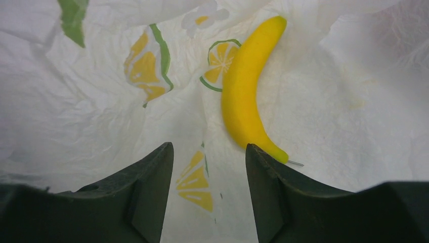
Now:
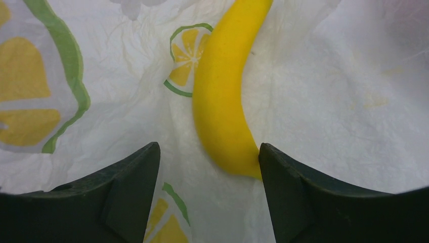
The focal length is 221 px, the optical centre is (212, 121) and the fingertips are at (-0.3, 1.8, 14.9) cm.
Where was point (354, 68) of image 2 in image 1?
[343, 77]
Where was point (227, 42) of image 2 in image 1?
[247, 55]
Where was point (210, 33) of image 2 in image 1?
[238, 47]
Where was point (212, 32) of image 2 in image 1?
[240, 47]
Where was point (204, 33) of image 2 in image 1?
[232, 46]
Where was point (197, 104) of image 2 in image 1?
[224, 98]
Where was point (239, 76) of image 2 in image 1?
[255, 78]
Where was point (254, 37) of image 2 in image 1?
[269, 54]
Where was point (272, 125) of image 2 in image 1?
[277, 116]
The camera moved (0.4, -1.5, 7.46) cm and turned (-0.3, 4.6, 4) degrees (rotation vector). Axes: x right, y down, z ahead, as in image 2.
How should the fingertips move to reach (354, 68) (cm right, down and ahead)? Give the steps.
Same point in image 1: (343, 77)
Lens distortion: small
Without the rotation = (343, 77) rotated by (0.3, -4.6, -4) degrees = (317, 70)
Shift in x = 317 - 354 = -37 px
Pixels from centre = 317 - 212 = 105 px
Depth = (focal length * move right - pixels from centre * move ahead) / shift = (221 * 0.4 - 105 * 7.46) / (-37) = (88.4 - 783.3) / (-37) = -694.9 / (-37) = 18.8 cm
Right of the camera ~ 12.2 cm
Down from the camera ~ -4.6 cm
From the fingertips = (right, down, depth) - fingertips = (12.2, -4.6, 18.8) - (-0.3, 1.8, 14.9) = (12.5, -6.4, 3.9) cm
Between the fingers? no
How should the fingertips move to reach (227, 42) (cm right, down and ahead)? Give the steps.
Same point in image 1: (247, 55)
Lens distortion: small
Without the rotation = (247, 55) rotated by (0.3, -4.6, -4) degrees = (224, 53)
Shift in y = 53 - 42 = 11 px
Pixels from centre = 53 - 121 = -68 px
Depth = (focal length * move down - pixels from centre * move ahead) / shift = (221 * (-1.5) - (-68) * 7.46) / 11 = (-331.5 - (-507.28)) / 11 = 175.78 / 11 = 16.0 cm
Right of the camera = (x - centre x) * depth / focal length = (227 - 212) * 16.0 / 221 = 1.1 cm
Down from the camera = (y - centre y) * depth / focal length = (42 - 121) * 16.0 / 221 = -5.7 cm
From the fingertips = (right, down, depth) - fingertips = (1.1, -5.7, 16.0) - (-0.3, 1.8, 14.9) = (1.4, -7.5, 1.1) cm
Between the fingers? no
